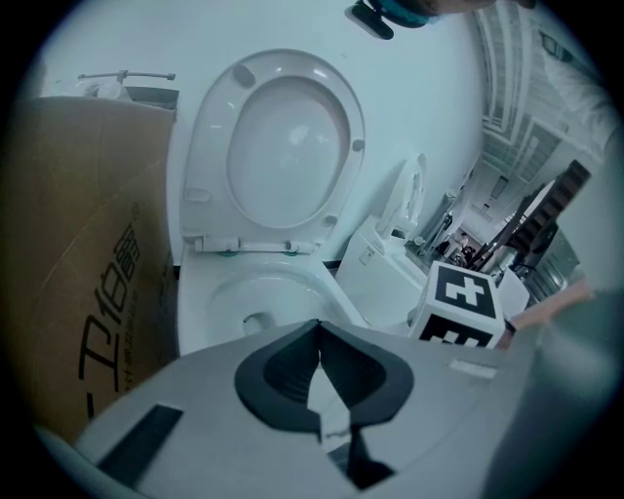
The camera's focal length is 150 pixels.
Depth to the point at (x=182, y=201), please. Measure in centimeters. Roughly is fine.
19 cm.

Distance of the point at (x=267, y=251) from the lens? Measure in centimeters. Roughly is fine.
38 cm.

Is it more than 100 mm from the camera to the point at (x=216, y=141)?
Yes.

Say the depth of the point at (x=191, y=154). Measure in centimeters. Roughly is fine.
16 cm.

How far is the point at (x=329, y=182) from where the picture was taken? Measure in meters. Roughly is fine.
0.34 m.

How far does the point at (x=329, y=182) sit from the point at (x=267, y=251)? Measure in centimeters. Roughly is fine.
23 cm.

